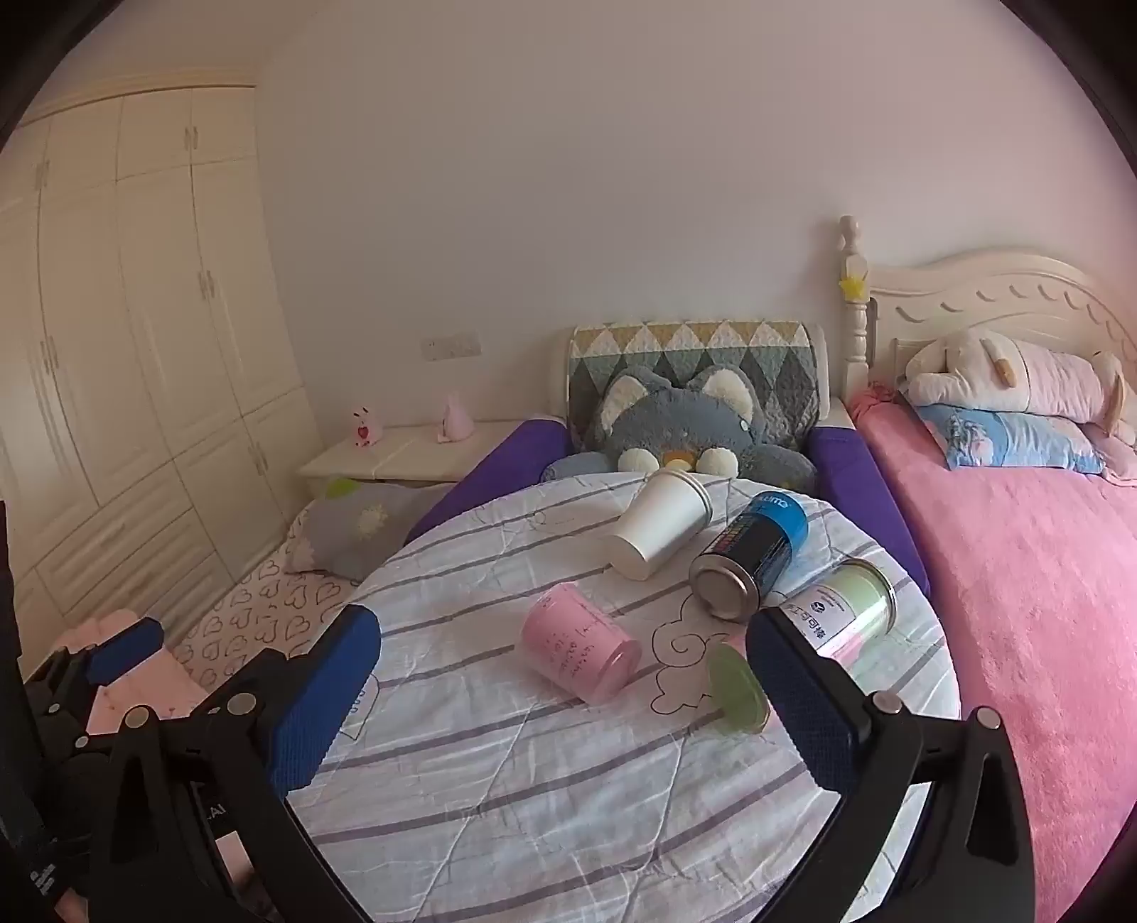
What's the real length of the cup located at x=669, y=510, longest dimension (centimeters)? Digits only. 11.1
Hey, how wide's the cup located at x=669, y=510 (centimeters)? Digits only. 6.0
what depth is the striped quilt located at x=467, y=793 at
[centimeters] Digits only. 22.2
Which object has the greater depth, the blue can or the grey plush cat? grey plush cat
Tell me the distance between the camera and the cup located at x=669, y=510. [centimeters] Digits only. 38.1
